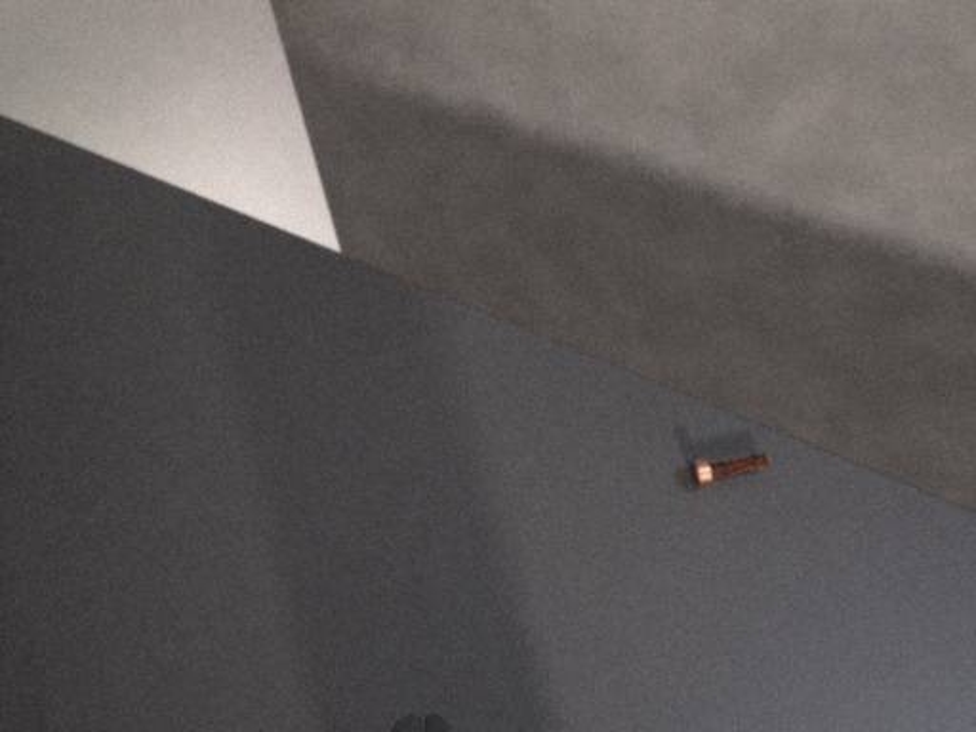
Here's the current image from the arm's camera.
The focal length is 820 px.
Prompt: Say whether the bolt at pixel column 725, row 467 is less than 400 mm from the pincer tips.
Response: Yep

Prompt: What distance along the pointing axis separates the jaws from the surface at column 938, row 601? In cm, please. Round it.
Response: The surface at column 938, row 601 is 11 cm ahead.

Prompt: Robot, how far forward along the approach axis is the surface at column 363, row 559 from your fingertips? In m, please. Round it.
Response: 0.13 m or so.

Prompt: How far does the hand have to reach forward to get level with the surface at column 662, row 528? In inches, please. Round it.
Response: Close to 5 in.

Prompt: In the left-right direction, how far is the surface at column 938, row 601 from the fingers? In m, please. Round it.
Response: Probably 0.15 m right.

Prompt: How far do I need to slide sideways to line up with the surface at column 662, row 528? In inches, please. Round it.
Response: Maybe 3 in right.

